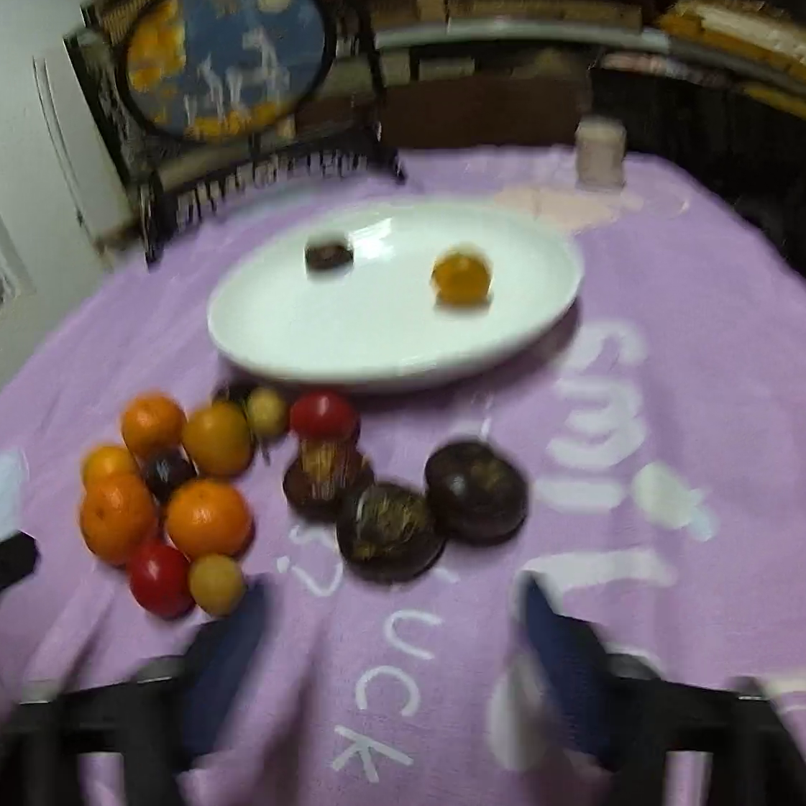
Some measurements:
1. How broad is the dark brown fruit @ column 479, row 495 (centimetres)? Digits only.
3.9
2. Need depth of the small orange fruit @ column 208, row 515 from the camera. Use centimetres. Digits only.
17.5
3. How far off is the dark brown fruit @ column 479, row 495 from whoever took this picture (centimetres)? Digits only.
15.7
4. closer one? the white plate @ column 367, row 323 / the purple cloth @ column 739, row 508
purple cloth
